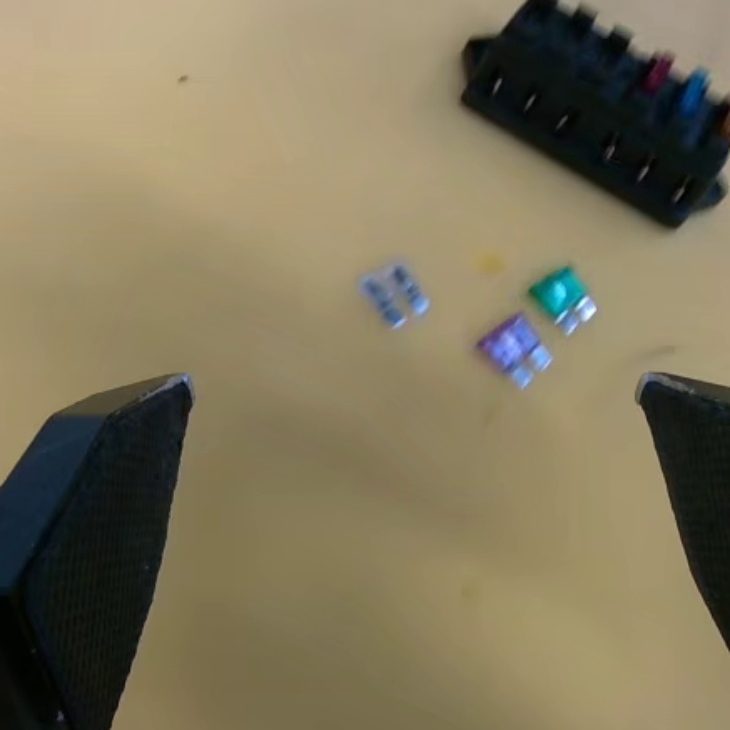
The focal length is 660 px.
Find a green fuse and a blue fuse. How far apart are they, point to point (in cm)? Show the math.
Green fuse: at (560, 291), depth ≈ 21.4 cm
Blue fuse: at (694, 91), depth ≈ 22.9 cm
Difference in the image plane ≈ 8.9 cm
Depth difference = 22.9 - 21.4 = 1.5 cm
Distance = sqrt(difference in the image plane^2 + depth difference^2) = sqrt(8.9^2 + 1.5^2) = 9.0 cm
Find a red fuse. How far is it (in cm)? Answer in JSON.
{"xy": [660, 62], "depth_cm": 23.2}
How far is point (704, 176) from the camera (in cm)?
22.7
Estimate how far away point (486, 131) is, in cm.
25.3
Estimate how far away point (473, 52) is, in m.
0.25
